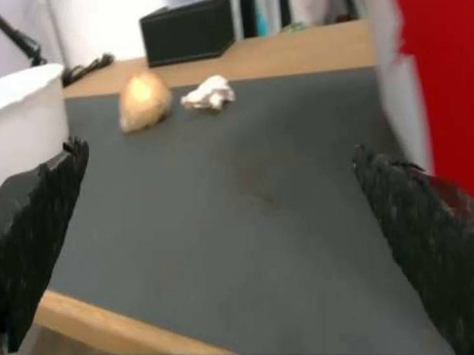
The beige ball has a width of 0.079 meters.
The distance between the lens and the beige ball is 0.473 meters.
